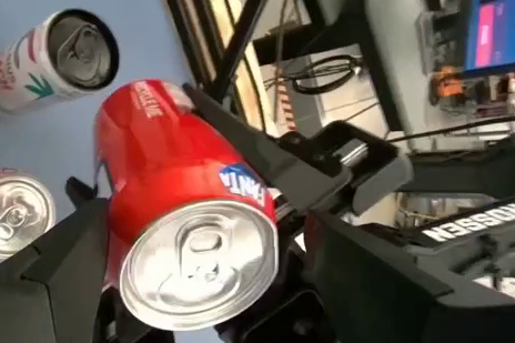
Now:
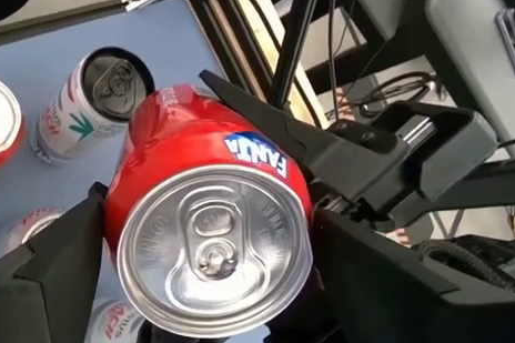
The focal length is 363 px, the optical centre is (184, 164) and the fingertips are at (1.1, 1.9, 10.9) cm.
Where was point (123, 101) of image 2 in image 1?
[87, 68]
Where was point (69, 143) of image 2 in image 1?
[21, 101]
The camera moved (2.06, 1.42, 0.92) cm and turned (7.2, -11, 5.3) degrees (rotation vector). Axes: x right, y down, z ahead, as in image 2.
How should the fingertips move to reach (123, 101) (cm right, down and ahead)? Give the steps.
Same point in image 1: (87, 68)
Lens distortion: small
Without the rotation = (87, 68) rotated by (-7.2, 11, -5.3) degrees = (154, 124)
Shift in x = 154 - 123 = 31 px
Pixels from centre = 154 - 184 = -30 px
Depth = (focal length × move right - pixels from centre × move ahead) / shift = (363 × 2.06 - (-30) × 0.92) / 31 = (747.78 - (-27.6)) / 31 = 775.38 / 31 = 25.0 cm
Right of the camera = (x - centre x) × depth / focal length = (123 - 184) × 25.0 / 363 = -4.2 cm
Down from the camera = (y - centre y) × depth / focal length = (101 - 164) × 25.0 / 363 = -4.3 cm
Offset = (right, down, depth) - fingertips = (-4.2, -4.3, 25.0) - (1.1, 1.9, 10.9) = (-5.3, -6.2, 14.1) cm
Between the fingers? no
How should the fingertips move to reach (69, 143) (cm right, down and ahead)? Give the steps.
Same point in image 1: (21, 101)
Lens distortion: small
Without the rotation = (21, 101) rotated by (-7.2, 11, -5.3) degrees = (98, 161)
Shift in x = 98 - 69 = 29 px
Pixels from centre = 98 - 184 = -86 px
Depth = (focal length × move right - pixels from centre × move ahead) / shift = (363 × 2.06 - (-86) × 0.92) / 29 = (747.78 - (-79.12)) / 29 = 826.9 / 29 = 28.5 cm
Right of the camera = (x - centre x) × depth / focal length = (69 - 184) × 28.5 / 363 = -9.0 cm
Down from the camera = (y - centre y) × depth / focal length = (143 - 164) × 28.5 / 363 = -1.6 cm
Offset = (right, down, depth) - fingertips = (-9.0, -1.6, 28.5) - (1.1, 1.9, 10.9) = (-10.1, -3.5, 17.6) cm
Between the fingers? no
